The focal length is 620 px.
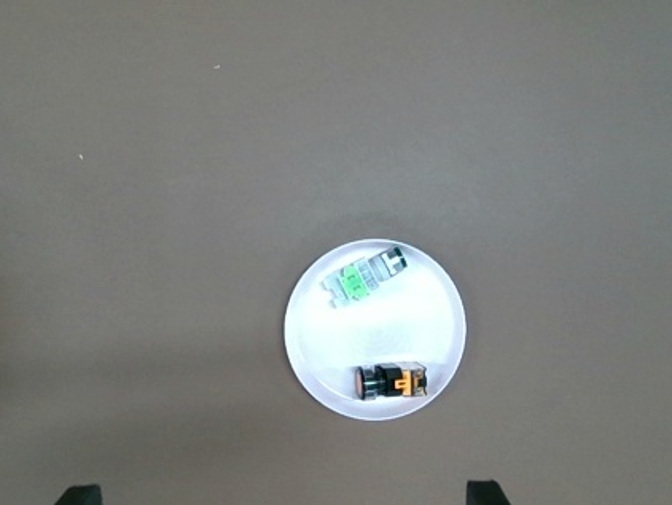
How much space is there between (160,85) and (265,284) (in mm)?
230

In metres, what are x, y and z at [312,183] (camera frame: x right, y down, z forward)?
(-0.024, -0.070, 0.637)

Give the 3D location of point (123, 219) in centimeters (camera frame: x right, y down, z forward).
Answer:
(-21.8, -3.4, 62.8)

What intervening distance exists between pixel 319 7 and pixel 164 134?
0.673 ft

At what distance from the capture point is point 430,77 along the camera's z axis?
0.64 metres

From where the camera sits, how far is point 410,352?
641 millimetres

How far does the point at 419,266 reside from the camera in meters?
0.63

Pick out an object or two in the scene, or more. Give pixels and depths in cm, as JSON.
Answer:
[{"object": "orange switch", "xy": [389, 379], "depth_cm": 60.7}, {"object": "small white plate", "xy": [437, 314], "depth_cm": 64.1}, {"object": "green-and-silver switch", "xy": [365, 279], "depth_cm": 61.2}]

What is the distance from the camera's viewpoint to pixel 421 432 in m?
0.64

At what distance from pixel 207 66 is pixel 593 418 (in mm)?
545

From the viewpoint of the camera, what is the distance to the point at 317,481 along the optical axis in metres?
0.64

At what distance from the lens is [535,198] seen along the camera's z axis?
25.49 inches

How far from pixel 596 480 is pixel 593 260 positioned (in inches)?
9.23

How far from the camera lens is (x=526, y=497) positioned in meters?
0.65

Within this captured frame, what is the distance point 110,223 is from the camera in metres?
0.63
